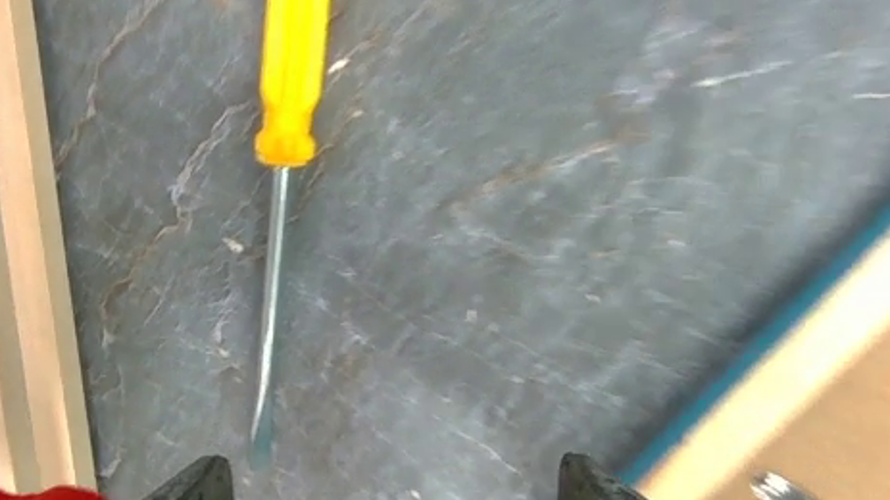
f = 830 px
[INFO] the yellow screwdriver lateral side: left
